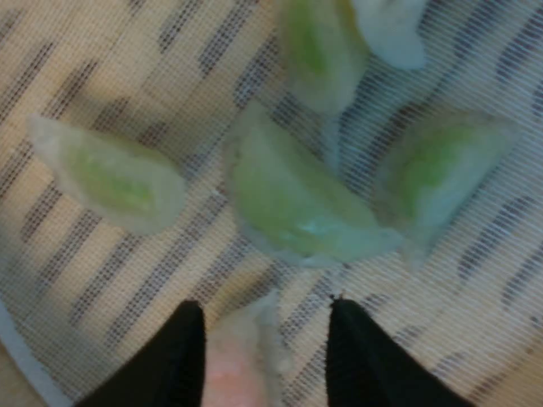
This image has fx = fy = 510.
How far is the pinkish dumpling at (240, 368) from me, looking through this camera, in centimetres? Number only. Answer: 15.5
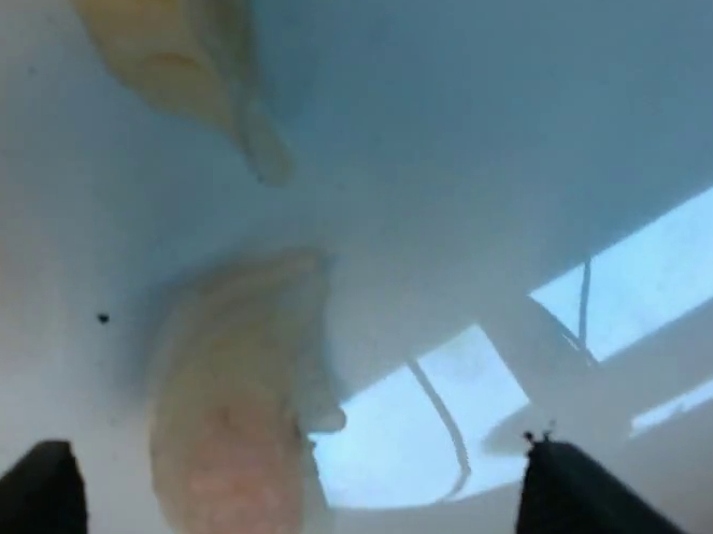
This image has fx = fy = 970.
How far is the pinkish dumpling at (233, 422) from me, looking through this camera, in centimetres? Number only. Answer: 13.8
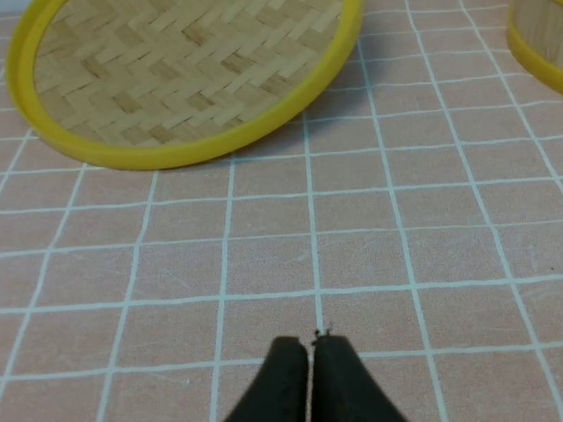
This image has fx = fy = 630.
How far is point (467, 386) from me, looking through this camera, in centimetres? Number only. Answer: 26.5
